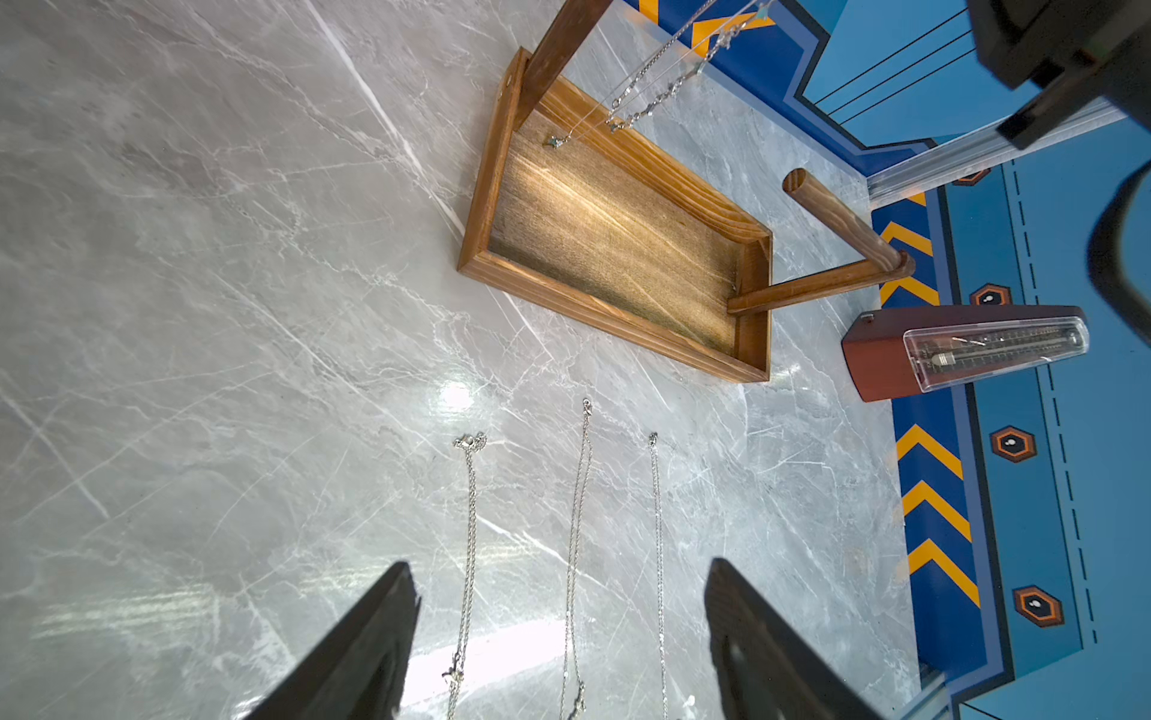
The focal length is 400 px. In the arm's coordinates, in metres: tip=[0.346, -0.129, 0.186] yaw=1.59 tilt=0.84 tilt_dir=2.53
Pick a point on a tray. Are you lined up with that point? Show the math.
Tray: pixel (597, 310)
Spot straight below the gripper: (405, 492)
Gap right in the image ≈ 0.118 m
Gap up in the image ≈ 0.112 m
Image right, in the arm's axes = (cos(yaw), sin(yaw)) = (cos(1.59), sin(1.59)) = (-0.019, 1.000)
Image up, in the arm's axes = (-sin(yaw), cos(yaw)) = (-1.000, -0.019)
Move = gap right × image right + gap up × image up = 0.118 × (-0.019, 1.000) + 0.112 × (-1.000, -0.019) = (-0.114, 0.116) m
New position = tip + move = (0.346, -0.129) + (-0.114, 0.116) = (0.232, -0.013) m
Length of the move = √((-0.114)² + 0.116²) = 0.163 m
Lined up (within 0.02 m)? 0.163 ≥ 0.02, so no
